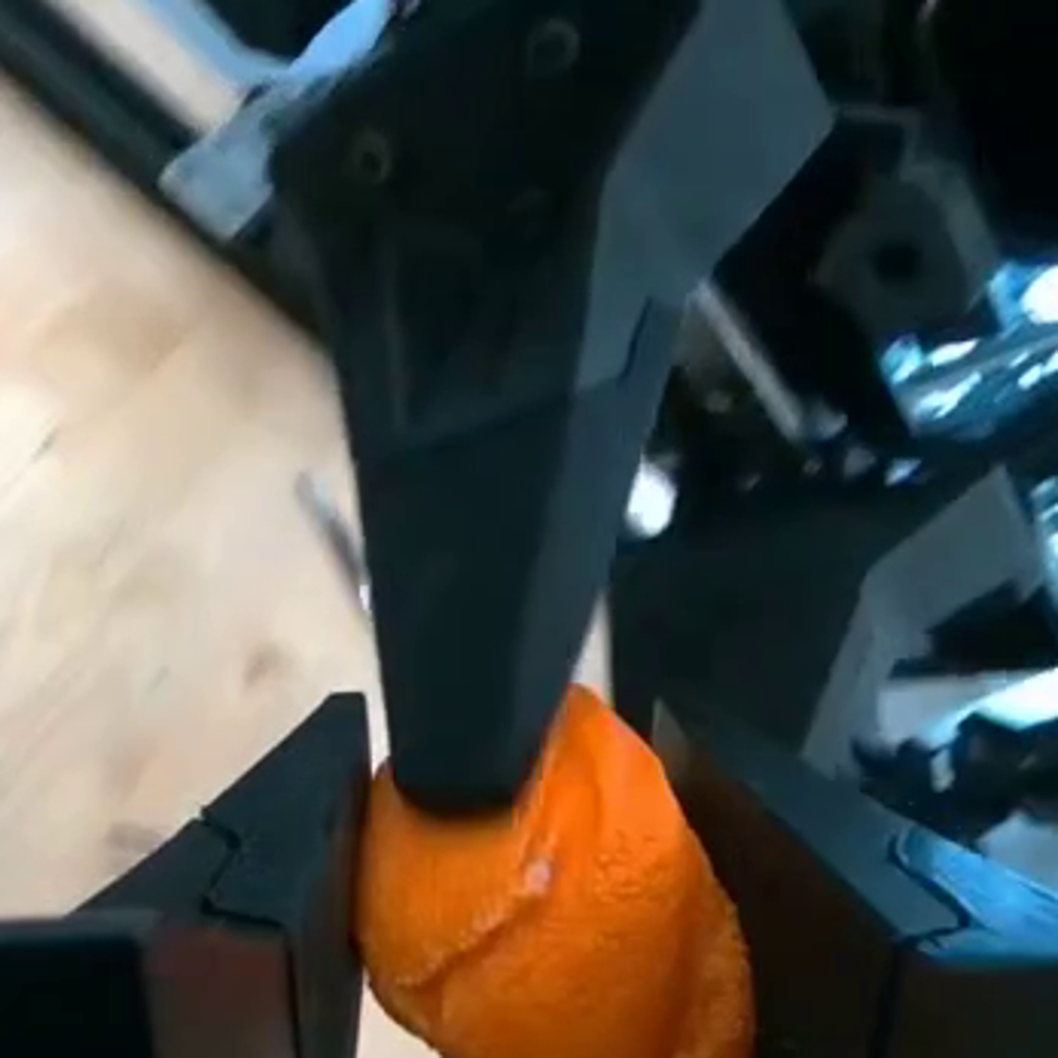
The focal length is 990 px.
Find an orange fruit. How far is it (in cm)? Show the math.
Pixel: (547, 925)
Edges: (381, 1004), (708, 869)
Apparent size = √((708 - 381)² + (1004 - 869)²) = 354 px
Real size ≈ 3.0 cm
Depth = focal length × real size / apparent size = 990 × 3.0 / 354 = 8.4 cm
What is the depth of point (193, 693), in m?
0.404
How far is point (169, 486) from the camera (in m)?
0.455
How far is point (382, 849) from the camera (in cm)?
8.5
